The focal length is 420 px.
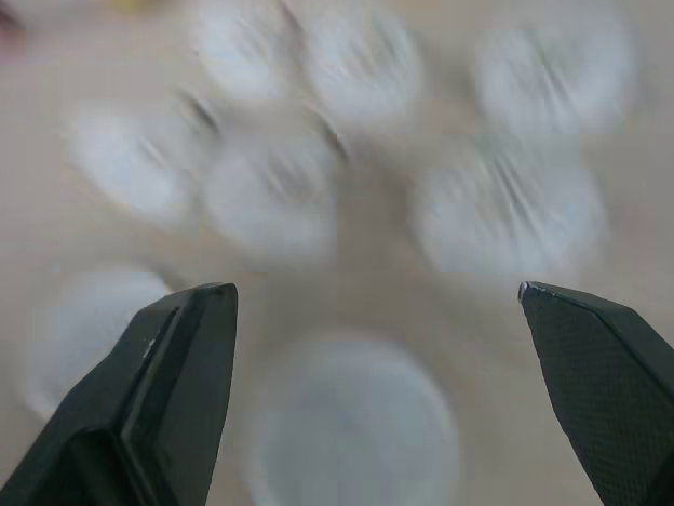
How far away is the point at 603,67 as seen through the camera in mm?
183

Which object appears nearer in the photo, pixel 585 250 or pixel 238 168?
pixel 585 250

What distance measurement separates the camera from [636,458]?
0.062 m

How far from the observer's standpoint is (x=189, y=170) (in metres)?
0.229

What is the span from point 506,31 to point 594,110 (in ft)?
0.187

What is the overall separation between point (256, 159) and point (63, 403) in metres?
0.181

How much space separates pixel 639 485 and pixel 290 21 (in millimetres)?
317

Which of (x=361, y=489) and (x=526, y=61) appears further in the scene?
(x=526, y=61)

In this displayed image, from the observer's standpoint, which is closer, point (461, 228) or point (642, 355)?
point (642, 355)

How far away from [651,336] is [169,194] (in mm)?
213

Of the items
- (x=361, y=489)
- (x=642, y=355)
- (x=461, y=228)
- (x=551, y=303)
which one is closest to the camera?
(x=642, y=355)

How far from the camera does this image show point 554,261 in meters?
0.150

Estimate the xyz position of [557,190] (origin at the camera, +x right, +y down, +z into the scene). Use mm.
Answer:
(88, -25, 169)

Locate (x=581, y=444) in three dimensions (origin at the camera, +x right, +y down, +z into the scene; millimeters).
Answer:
(44, 34, 75)

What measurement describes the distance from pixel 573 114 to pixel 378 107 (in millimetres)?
93

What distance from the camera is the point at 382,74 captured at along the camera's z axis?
0.711 ft

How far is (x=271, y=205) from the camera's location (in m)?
0.202

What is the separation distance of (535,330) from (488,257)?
2.64 inches

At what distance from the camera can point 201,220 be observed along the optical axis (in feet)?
0.678

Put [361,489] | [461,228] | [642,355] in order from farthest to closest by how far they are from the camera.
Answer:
[461,228]
[361,489]
[642,355]

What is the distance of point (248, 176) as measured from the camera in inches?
8.56

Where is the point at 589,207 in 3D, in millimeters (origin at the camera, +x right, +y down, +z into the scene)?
(96, -18, 161)

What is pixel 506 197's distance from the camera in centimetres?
17.3
